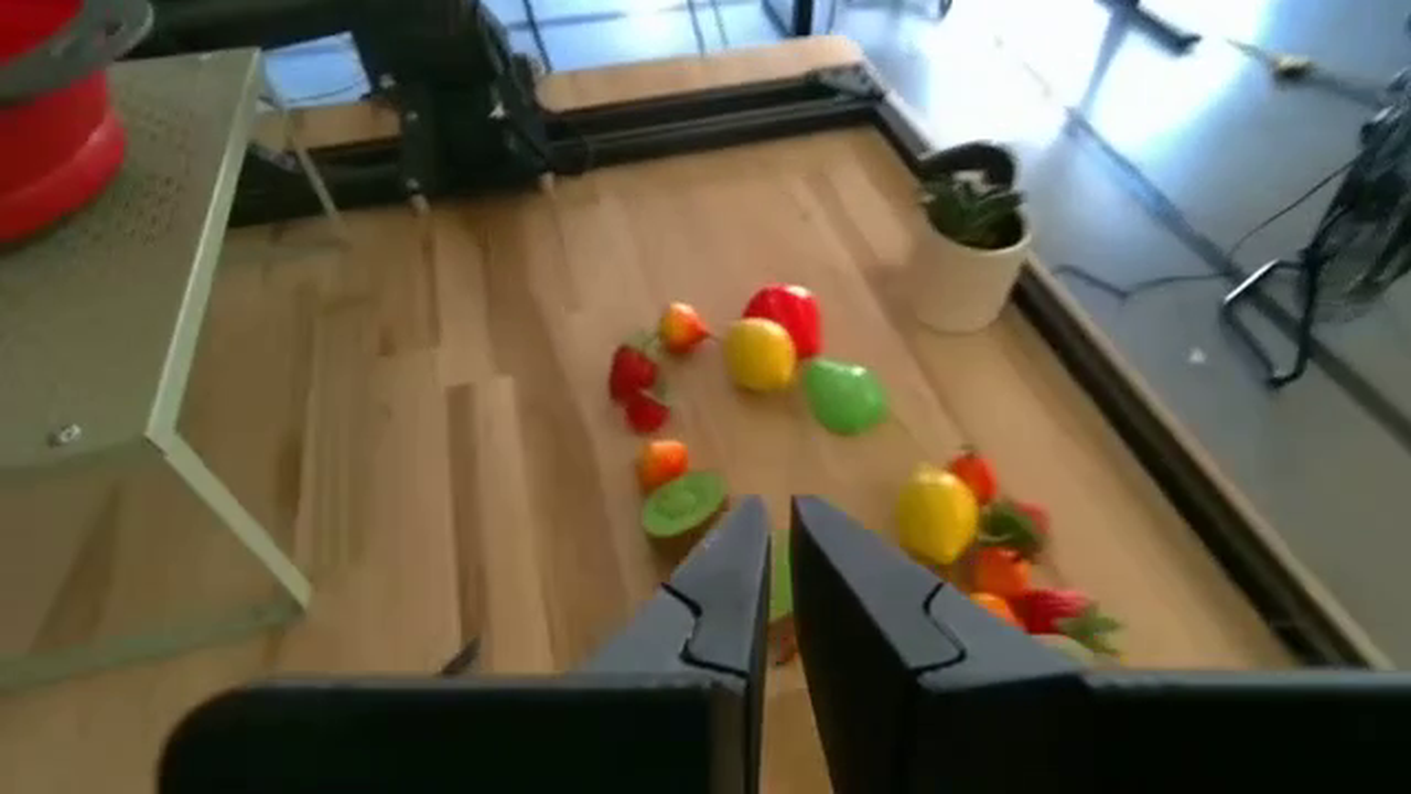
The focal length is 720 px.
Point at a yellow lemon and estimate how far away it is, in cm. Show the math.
Location: (761, 356)
Edges: (760, 318), (760, 389)
Size in pixels = 389 - 318 = 71 px
Actual size ≈ 4.5 cm
Depth = focal length * actual size / size in pixels = 720 * 4.5 / 71 = 45.6 cm
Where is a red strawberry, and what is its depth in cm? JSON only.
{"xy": [644, 404], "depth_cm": 44.6}
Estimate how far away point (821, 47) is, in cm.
76.3
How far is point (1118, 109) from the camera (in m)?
2.302
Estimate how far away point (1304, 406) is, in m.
1.529
